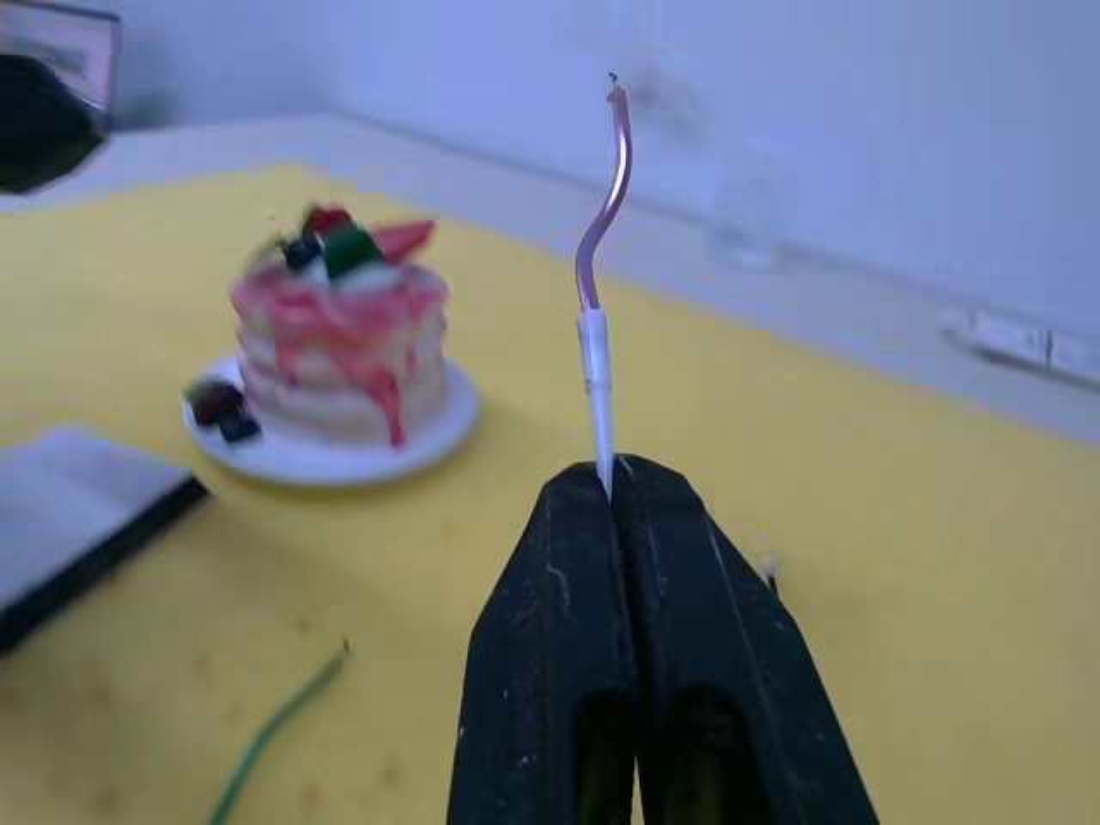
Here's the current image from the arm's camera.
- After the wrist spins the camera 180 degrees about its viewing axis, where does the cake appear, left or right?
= right
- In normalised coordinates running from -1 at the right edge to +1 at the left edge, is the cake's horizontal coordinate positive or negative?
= positive
